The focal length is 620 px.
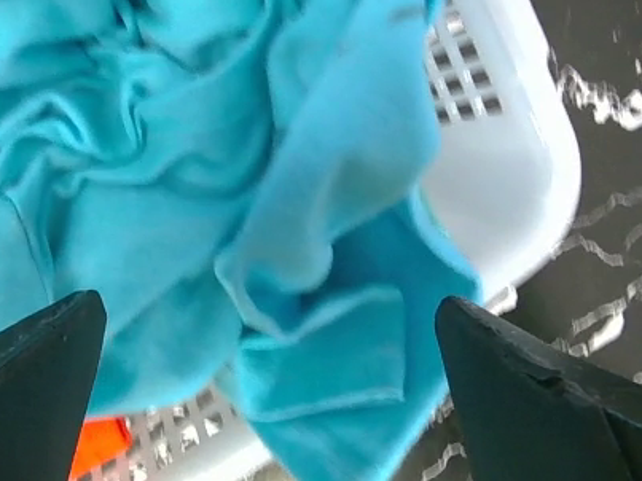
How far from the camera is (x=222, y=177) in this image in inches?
7.13

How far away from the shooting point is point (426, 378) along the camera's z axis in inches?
7.05

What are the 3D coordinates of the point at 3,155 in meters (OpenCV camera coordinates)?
(-0.086, -0.023, 0.163)

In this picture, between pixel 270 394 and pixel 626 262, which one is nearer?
pixel 270 394

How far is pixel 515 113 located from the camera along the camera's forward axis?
21.9cm

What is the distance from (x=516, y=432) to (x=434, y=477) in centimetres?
26.5

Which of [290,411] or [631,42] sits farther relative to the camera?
[631,42]

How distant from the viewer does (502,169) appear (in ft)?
0.76

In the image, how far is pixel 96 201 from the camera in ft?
0.57

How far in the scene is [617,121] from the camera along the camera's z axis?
34.6 cm

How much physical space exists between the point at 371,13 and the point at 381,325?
0.280 ft

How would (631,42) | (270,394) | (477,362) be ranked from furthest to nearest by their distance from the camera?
(631,42), (270,394), (477,362)

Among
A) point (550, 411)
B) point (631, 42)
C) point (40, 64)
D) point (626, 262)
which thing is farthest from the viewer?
point (626, 262)

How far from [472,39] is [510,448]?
149 millimetres

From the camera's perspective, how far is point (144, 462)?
0.686 ft

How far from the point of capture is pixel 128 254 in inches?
6.81

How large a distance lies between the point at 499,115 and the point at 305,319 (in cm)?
10.5

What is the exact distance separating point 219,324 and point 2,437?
0.302 feet

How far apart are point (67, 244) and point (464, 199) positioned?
0.479 ft

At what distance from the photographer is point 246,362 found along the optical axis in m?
0.19

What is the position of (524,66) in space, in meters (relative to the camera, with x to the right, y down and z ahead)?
(0.067, -0.058, 0.209)

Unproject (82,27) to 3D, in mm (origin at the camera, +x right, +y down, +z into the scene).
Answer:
(-66, -58, 165)

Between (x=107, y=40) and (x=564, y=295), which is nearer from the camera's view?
(x=107, y=40)
